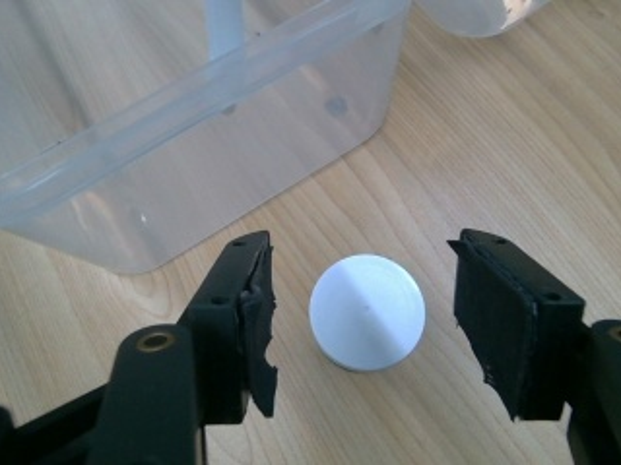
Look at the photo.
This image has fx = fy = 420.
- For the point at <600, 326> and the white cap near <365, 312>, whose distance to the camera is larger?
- The white cap near <365, 312>
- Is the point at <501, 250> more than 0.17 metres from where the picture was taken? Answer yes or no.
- No
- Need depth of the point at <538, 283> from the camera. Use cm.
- About 7.3 centimetres
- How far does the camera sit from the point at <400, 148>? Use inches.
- About 8.8 inches
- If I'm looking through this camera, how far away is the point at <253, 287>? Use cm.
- About 8.2 centimetres
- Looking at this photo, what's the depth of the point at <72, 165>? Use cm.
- About 11.6 centimetres
